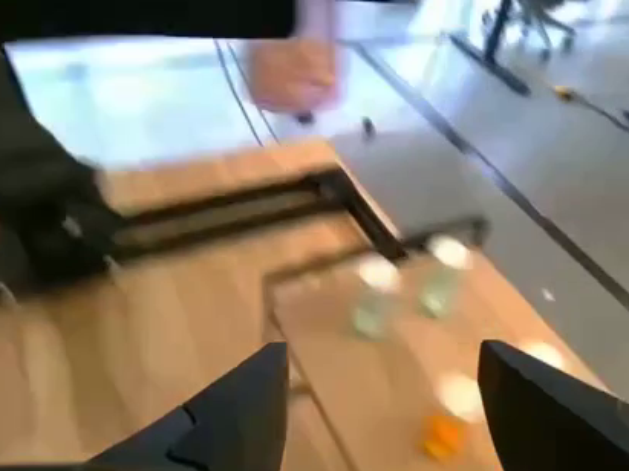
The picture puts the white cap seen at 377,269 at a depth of 13.1 in.
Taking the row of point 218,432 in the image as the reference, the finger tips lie above it.
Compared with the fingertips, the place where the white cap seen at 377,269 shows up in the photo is higher.
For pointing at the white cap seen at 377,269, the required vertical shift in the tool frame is down.
